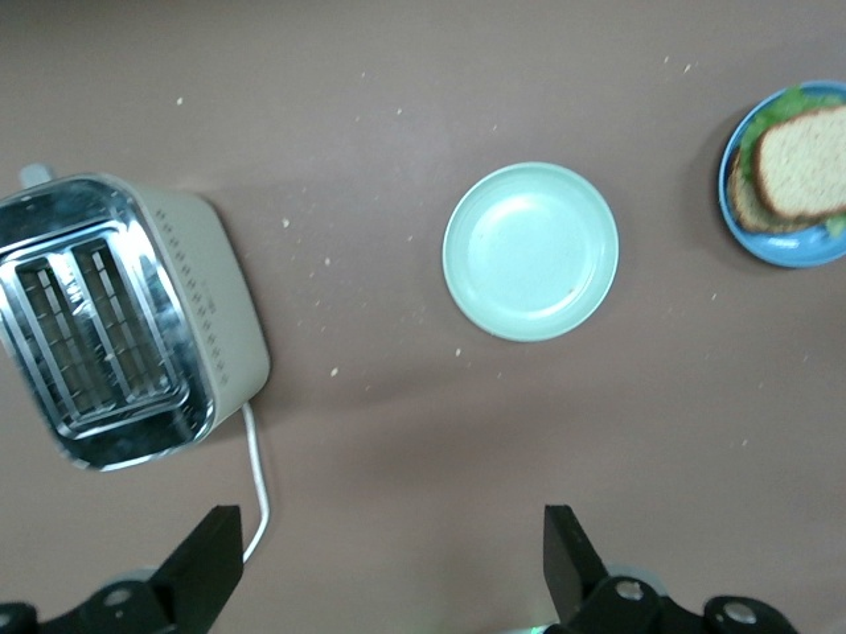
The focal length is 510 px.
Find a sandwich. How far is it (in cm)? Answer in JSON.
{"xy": [785, 184], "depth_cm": 54.0}
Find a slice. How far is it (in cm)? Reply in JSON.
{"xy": [800, 155], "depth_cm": 53.9}
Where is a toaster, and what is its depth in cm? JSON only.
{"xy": [134, 337], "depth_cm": 43.9}
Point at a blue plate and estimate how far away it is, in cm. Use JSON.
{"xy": [530, 241], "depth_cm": 59.1}
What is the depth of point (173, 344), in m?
0.43
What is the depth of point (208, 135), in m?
0.58
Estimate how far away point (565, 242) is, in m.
0.59
